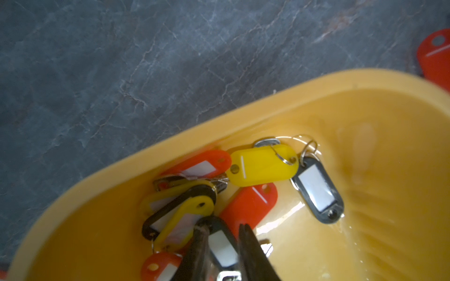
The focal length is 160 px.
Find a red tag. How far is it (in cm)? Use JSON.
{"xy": [255, 200], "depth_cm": 10.2}
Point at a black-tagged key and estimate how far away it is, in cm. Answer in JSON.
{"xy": [311, 180], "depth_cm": 10.5}
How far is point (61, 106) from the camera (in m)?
0.105
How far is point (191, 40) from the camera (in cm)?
10.8
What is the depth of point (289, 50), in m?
0.111
